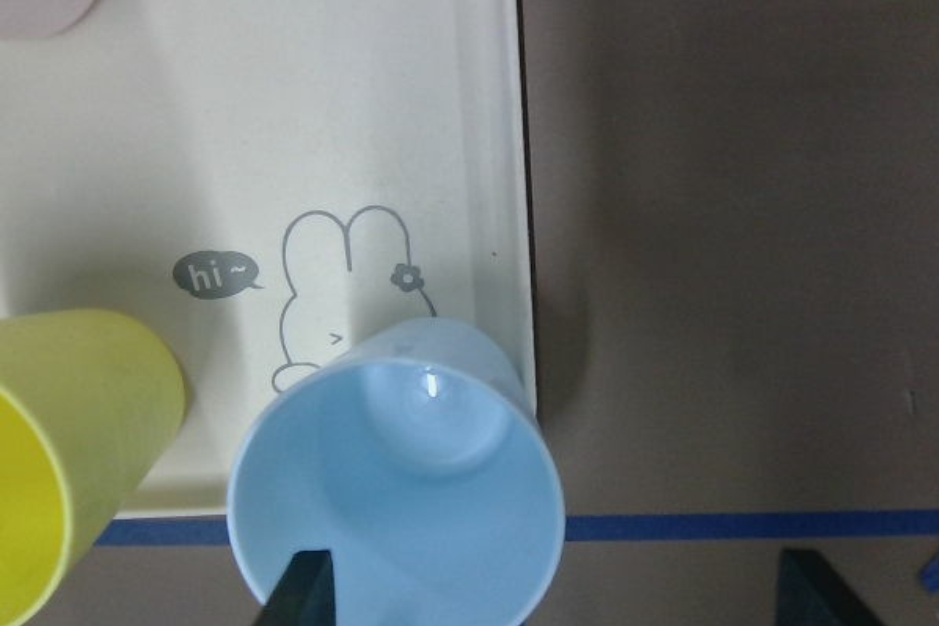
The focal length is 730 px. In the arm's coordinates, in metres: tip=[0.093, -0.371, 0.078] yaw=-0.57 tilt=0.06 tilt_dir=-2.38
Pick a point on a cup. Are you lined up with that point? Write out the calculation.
Cup: pixel (402, 462)
Where the gripper would land: (561, 547)
Gap right in the image: about -0.049 m
Gap up in the image: about -0.010 m (measured in the arm's xy plane; from this camera angle, the point appears above the landing spot)
Image right, in the arm's axes = (cos(yaw), sin(yaw)) = (cos(-0.57), sin(-0.57)) = (0.842, -0.540)
Image up, in the arm's axes = (-sin(yaw), cos(yaw)) = (0.540, 0.842)
Move = gap right * image right + gap up * image up = -0.049 * (0.842, -0.540) + (-0.010) * (0.540, 0.842) = (-0.047, 0.018) m
Target = tip + move = (0.093, -0.371) + (-0.047, 0.018) = (0.046, -0.353) m
Length of the move = sqrt((-0.047)^2 + 0.018^2) = 0.050 m
Lined up (within 0.02 m)? 0.050 >= 0.02, so no
